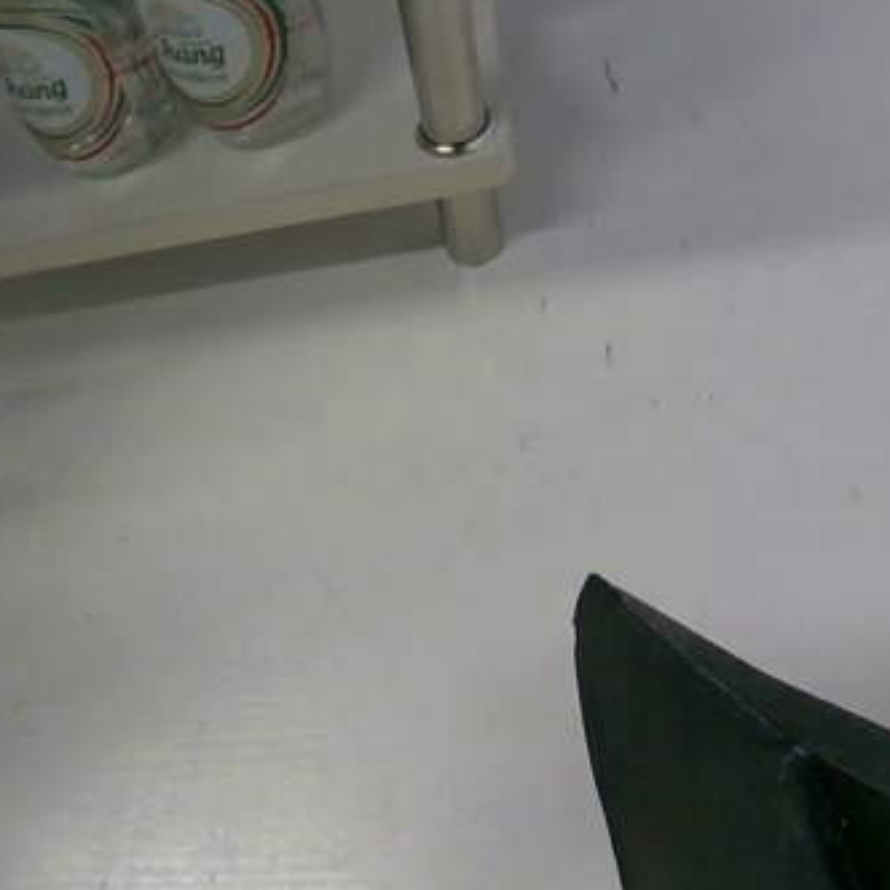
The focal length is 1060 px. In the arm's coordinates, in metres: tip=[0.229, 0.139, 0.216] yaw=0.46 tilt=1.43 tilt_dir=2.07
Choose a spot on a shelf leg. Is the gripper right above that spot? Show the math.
Shelf leg: pixel (440, 28)
Going straight down, the gripper lands at: (484, 885)
Error right in the picture ≈ 0.024 m (measured parallel to the ground, though from here the point appears left of the landing spot)
Error up in the picture ≈ 0.251 m
Picture right, in the arm's axes = (cos(yaw), sin(yaw)) = (cos(0.46), sin(0.46)) = (0.896, 0.444)
Picture up, in the arm's axes = (-sin(yaw), cos(yaw)) = (-0.444, 0.896)
Move = error right * picture right + error up * picture up = 0.024 * (0.896, 0.444) + 0.251 * (-0.444, 0.896) = (-0.090, 0.236) m
Target = tip + move = (0.229, 0.139) + (-0.090, 0.236) = (0.139, 0.375) m
Length of the move = sqrt((-0.090)^2 + 0.236^2) = 0.253 m
Lined up (within 0.02 m)? 0.253 >= 0.02, so no
